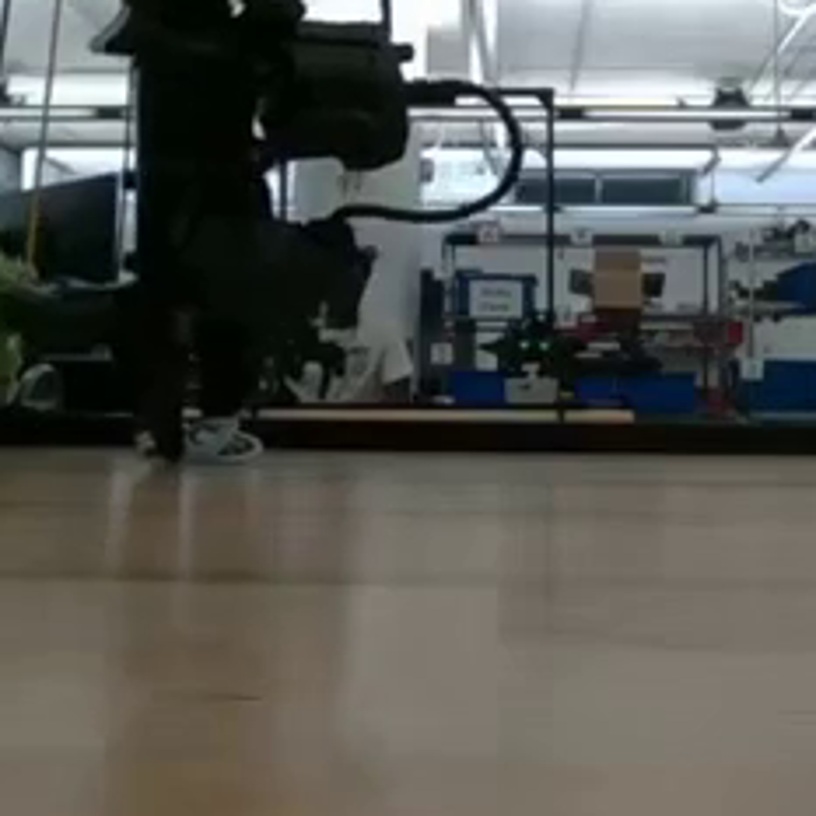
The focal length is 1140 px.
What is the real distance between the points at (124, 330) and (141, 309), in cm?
2.1
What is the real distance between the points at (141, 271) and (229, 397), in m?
0.083
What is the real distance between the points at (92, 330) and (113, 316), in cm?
1.1
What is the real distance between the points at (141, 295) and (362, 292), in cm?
12.2
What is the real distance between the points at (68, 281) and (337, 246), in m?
0.124
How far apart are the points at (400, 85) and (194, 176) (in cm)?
11.7
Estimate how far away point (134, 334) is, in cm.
53.3
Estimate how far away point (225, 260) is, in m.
0.518
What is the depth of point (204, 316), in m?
0.614
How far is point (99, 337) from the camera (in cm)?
50.8
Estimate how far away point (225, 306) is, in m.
0.522
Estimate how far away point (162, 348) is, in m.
0.542
